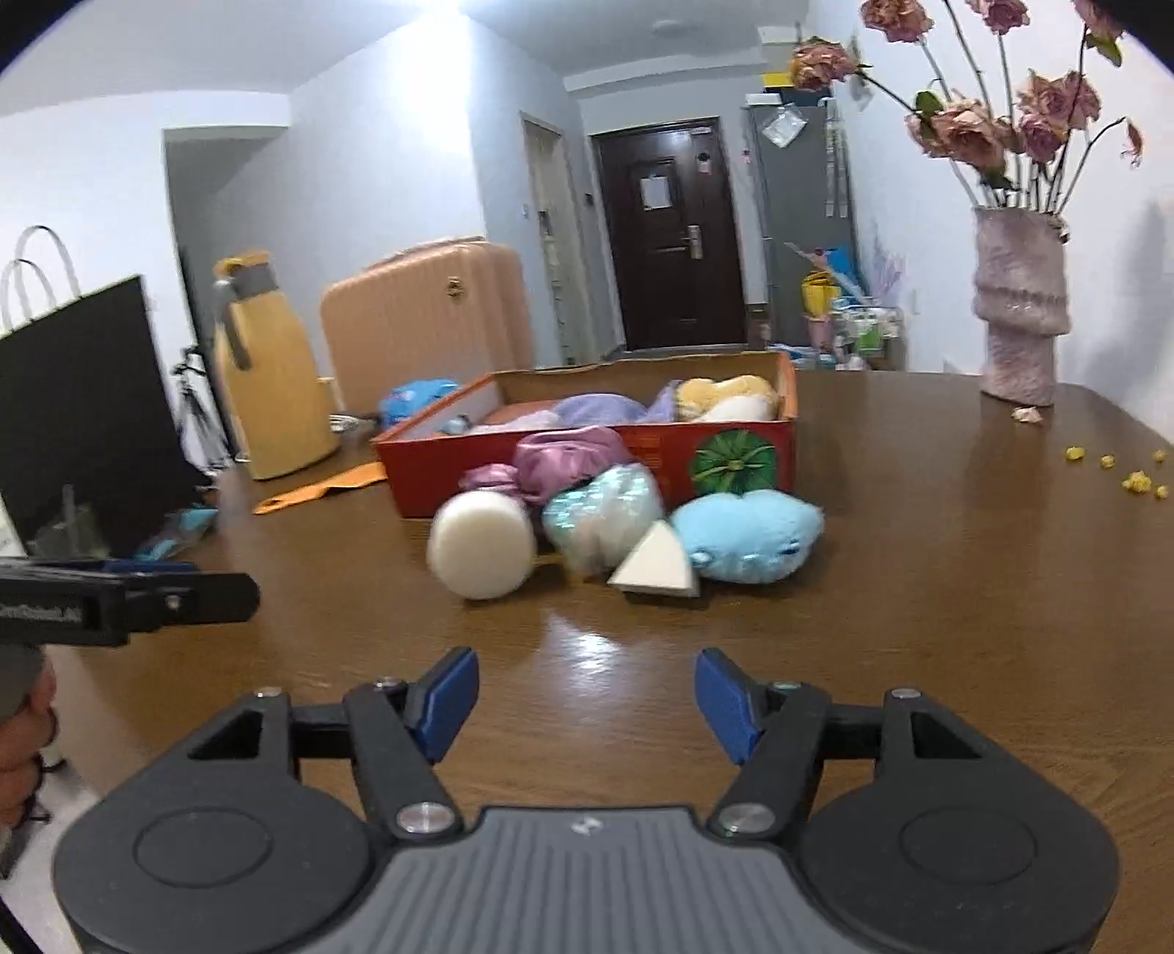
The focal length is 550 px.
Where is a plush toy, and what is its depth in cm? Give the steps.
Position in the image: (593, 525)
Edges: (555, 546), (659, 494)
Size in pixels = sqrt((659 - 555)^2 + (546 - 494)^2) = 116 px
True size: about 6.6 cm
Distance = focal length * true size / size in pixels = 550 * 6.6 / 116 = 31.3 cm
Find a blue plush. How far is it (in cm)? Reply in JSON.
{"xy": [756, 538], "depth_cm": 27.9}
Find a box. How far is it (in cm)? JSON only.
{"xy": [425, 465], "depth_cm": 41.7}
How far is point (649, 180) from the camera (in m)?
4.073
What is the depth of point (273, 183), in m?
2.712
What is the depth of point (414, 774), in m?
0.065
